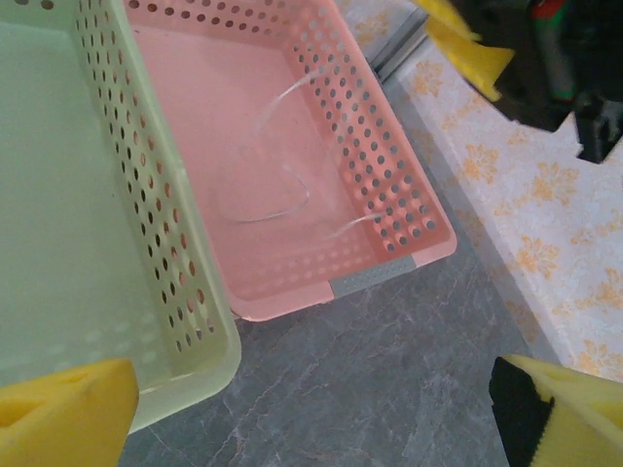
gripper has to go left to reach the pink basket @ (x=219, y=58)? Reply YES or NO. YES
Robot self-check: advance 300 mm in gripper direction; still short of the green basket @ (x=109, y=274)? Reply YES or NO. NO
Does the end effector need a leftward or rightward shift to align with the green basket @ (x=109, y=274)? left
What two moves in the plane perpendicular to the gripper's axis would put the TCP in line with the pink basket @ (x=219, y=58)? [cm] left by 9.0 / up by 6.5
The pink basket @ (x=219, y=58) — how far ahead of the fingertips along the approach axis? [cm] 33.1
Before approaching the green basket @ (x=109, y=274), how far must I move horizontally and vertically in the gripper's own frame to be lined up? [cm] left by 12.3 / down by 5.1
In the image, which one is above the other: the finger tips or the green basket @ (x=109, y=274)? the green basket @ (x=109, y=274)
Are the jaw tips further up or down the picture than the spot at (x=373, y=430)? up
